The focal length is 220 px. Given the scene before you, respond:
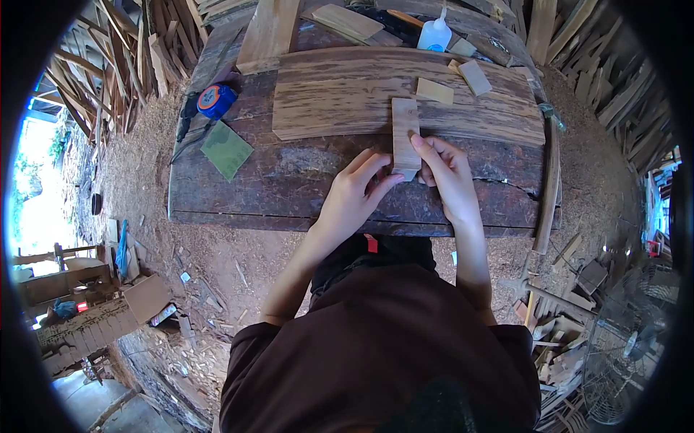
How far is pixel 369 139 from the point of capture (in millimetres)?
315

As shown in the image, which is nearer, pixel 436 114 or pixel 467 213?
pixel 467 213

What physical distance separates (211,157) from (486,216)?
474 mm

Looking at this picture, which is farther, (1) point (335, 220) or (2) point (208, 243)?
(2) point (208, 243)

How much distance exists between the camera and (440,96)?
0.836 ft

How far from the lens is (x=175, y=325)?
1.214m

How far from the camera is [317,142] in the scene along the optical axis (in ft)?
1.039

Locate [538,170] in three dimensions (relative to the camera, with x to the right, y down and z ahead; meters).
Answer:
(0.365, -0.097, 0.307)

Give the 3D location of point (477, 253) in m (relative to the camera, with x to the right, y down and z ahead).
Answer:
(0.179, 0.048, 0.274)

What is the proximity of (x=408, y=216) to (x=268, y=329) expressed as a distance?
0.278m

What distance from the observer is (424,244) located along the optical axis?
0.555 meters

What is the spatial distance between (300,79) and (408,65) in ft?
0.537

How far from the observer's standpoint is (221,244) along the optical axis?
1.214 meters

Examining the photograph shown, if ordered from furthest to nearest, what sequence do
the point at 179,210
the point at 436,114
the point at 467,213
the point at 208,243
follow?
the point at 208,243 > the point at 179,210 > the point at 436,114 > the point at 467,213

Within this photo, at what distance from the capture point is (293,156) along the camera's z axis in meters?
0.324

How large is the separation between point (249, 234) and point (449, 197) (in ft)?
3.996

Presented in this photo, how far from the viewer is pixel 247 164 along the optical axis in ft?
1.044

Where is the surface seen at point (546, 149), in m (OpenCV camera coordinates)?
(0.396, -0.141, 0.296)

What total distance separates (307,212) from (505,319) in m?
1.666

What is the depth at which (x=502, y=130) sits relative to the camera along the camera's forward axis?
0.877 feet

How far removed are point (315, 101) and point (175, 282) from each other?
1.695 m

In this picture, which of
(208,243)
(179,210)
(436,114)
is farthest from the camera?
(208,243)
